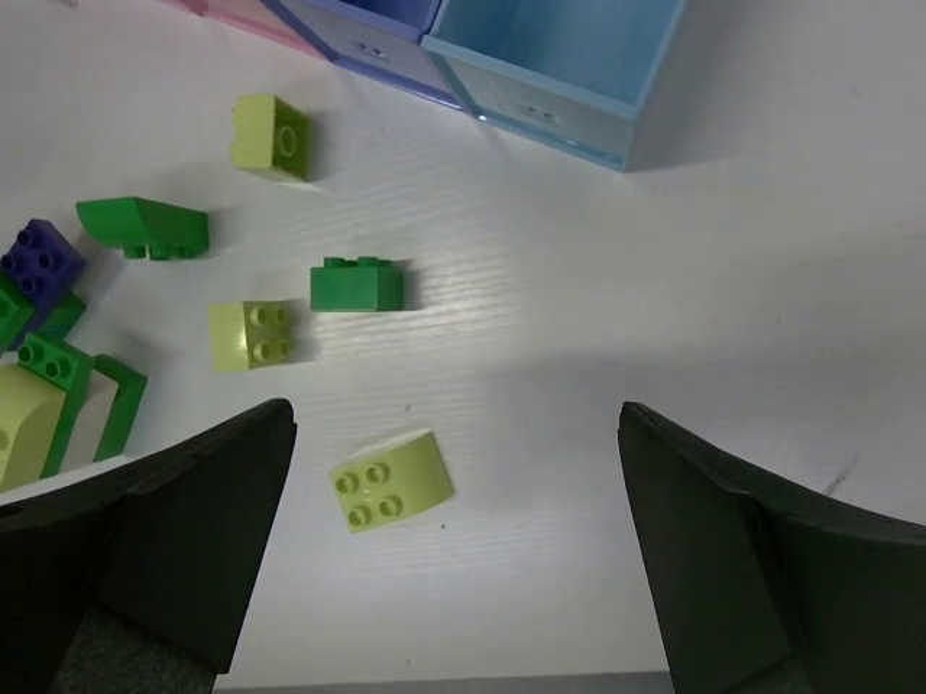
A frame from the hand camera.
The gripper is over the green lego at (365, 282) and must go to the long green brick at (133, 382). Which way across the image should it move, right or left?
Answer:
left
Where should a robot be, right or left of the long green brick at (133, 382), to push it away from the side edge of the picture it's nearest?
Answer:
left
